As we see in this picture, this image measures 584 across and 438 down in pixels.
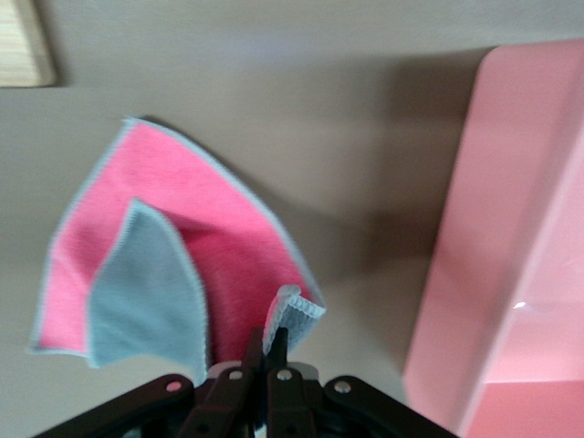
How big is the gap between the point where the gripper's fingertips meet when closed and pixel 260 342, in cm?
2.3

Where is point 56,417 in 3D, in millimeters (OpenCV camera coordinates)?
(-235, 195, 346)

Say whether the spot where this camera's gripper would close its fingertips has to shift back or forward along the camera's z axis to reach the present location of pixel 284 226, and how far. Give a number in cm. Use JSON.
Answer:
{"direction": "forward", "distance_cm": 9.5}

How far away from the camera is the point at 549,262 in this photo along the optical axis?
11.26 inches

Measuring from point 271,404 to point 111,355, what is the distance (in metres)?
0.23

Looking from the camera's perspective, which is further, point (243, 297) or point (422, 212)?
point (422, 212)

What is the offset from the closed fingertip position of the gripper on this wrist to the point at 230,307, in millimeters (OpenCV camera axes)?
(-27, -9, 43)

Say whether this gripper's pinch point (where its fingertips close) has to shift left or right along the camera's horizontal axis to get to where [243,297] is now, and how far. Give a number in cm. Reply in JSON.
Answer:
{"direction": "left", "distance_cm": 1.9}

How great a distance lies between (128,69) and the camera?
205 millimetres

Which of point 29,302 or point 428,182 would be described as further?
point 29,302

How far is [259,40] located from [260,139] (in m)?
0.06

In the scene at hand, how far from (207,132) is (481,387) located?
0.731 feet

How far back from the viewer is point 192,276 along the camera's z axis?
22.7cm

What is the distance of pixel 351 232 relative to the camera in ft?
0.87

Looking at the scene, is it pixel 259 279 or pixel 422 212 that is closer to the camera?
pixel 259 279

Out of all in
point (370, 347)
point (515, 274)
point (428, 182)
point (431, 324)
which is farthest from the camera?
point (370, 347)

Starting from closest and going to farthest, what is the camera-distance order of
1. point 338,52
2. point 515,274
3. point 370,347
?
point 515,274 < point 338,52 < point 370,347

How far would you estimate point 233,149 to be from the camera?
230 mm

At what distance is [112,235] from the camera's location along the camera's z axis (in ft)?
0.82

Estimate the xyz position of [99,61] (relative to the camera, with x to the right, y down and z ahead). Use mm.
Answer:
(-112, -92, 202)

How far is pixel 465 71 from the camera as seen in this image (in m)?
0.21

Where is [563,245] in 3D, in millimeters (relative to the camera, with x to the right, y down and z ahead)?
(215, 20, 279)

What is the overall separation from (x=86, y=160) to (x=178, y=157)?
6.1cm

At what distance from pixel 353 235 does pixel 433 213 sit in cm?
6.1

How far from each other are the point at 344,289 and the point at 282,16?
7.88 inches

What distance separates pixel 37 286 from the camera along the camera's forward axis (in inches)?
10.74

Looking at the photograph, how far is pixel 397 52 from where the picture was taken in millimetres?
208
